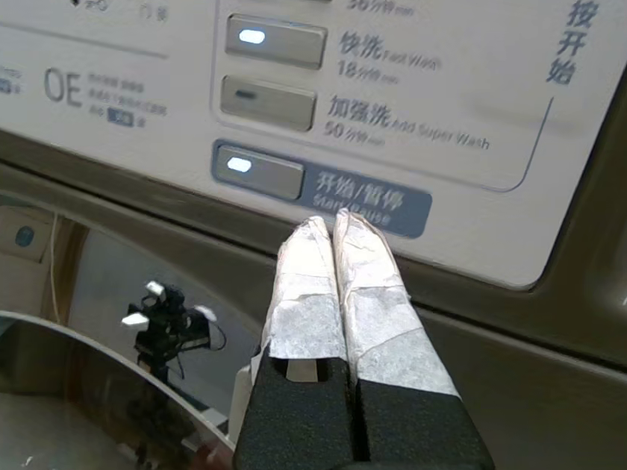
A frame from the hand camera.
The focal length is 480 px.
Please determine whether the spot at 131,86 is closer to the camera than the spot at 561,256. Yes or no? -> No.
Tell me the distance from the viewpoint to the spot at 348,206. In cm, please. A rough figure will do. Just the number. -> 16
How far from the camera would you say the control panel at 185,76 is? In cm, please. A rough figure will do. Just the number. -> 16
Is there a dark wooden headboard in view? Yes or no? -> No.
